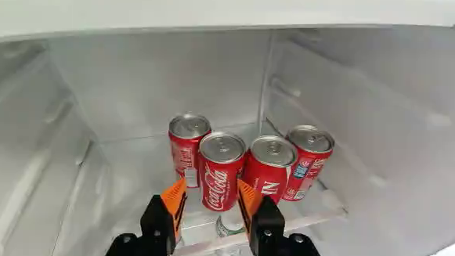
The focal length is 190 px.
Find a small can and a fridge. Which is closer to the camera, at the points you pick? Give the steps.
Small can: pixel (315, 144), depth ≈ 22.4 cm
Fridge: pixel (76, 66), depth ≈ 29.9 cm
Comparison: 22.4 < 29.9
Closer to the camera: small can
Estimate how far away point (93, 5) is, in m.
0.068
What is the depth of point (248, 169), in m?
0.219
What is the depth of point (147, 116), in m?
0.383
